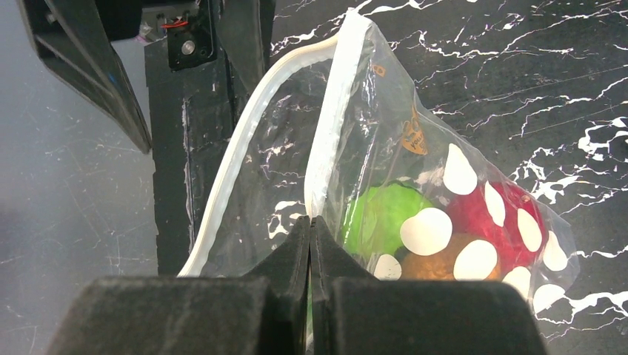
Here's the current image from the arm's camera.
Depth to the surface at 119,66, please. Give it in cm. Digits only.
17.0
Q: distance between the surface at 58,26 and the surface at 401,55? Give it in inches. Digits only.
11.5
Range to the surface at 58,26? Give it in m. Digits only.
0.172
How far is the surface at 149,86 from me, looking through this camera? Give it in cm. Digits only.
44.1
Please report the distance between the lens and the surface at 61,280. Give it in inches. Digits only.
17.4
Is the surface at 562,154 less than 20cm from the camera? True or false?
False
